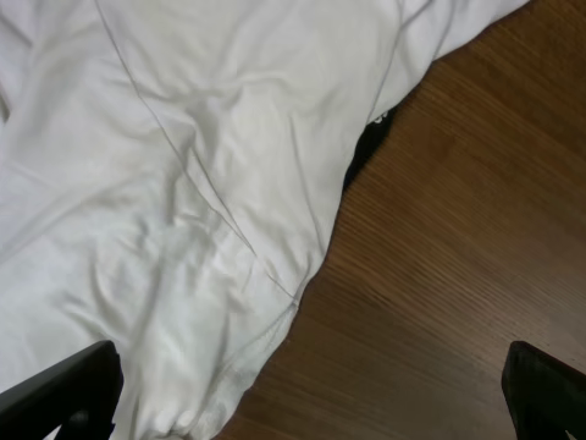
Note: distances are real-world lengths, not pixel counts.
Prompt: Tell me the distance between the point at x=75, y=22 and the point at x=92, y=168.
Response: Roughly 0.059m in a straight line.

Prompt: how much farther is the point at x=454, y=59 compared to the point at x=92, y=168
Response: By about 0.041m.

Prompt: So how far away from us is the point at x=567, y=161 in this picture?
Response: 0.228m, roughly.

Prompt: Which one is closer to the lens, the point at x=421, y=313 or the point at x=75, y=22, in this image?
Response: It's the point at x=75, y=22.

Prompt: Find the distance between the point at x=87, y=49 and the camera.
Response: I'd estimate 0.165m.

